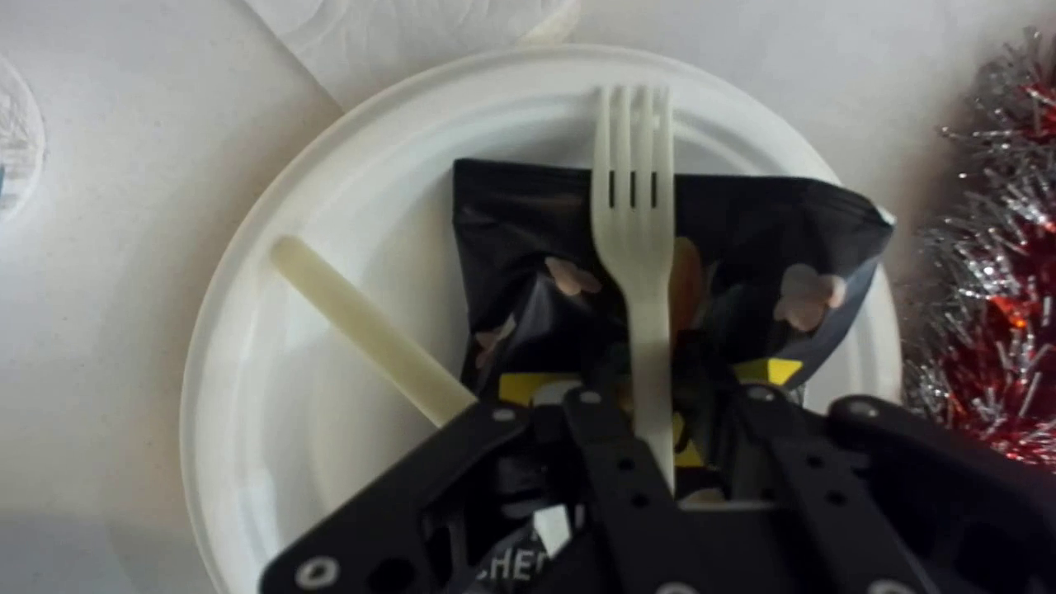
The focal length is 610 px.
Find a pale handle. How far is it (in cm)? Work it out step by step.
Location: (355, 313)
Opposite edges: (353, 344), (382, 313)
Span in pixels = sqrt((382 - 353)^2 + (344 - 313)^2) = 42 px
Actual span ≈ 1.0 cm
Distance = focal length * actual span / span in pixels = 610 * 1.0 / 42 = 14.5 cm
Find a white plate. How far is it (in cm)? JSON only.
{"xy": [271, 396], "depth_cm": 17.0}
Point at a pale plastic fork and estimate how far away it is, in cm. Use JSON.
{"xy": [634, 238], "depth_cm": 15.6}
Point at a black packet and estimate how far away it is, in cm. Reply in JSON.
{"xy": [535, 223], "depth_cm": 15.9}
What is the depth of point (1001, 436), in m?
0.201
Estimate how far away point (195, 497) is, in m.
0.163
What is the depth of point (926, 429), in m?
0.114
